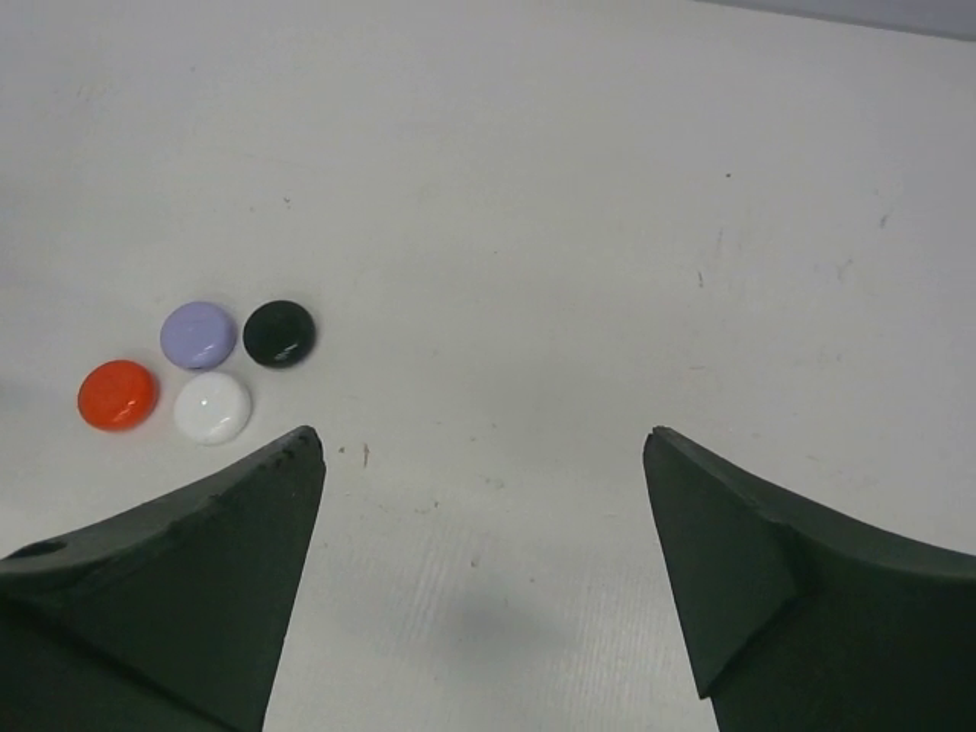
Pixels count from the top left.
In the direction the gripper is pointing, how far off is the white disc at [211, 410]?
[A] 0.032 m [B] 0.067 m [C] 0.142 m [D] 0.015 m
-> C
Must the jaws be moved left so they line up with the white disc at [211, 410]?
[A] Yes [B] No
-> A
